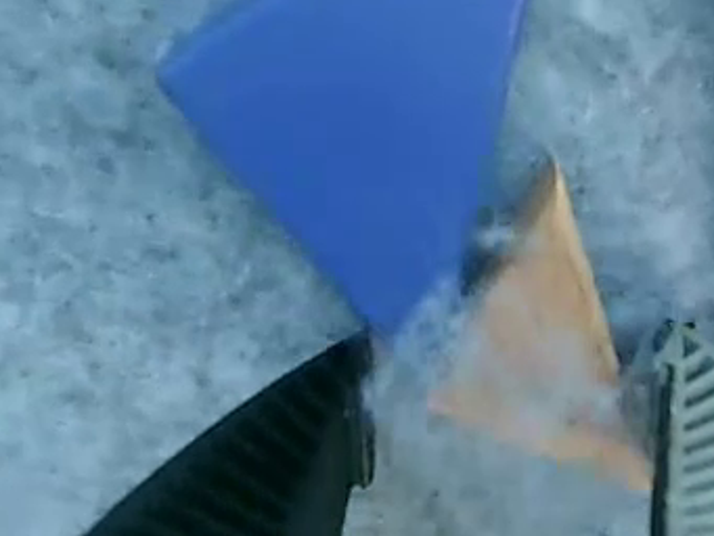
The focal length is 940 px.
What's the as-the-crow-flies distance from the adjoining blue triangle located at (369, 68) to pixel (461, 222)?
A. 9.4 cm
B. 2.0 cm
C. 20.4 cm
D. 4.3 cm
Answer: B
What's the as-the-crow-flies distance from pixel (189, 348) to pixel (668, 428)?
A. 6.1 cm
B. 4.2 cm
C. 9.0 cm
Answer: A
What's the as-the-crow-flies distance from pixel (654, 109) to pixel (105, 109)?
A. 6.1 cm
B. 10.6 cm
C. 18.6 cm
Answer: A
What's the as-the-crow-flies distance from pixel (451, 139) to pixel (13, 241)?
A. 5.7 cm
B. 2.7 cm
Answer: A
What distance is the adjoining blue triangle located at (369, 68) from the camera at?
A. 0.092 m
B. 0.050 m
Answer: A
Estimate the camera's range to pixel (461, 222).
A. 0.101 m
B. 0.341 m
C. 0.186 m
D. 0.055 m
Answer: A
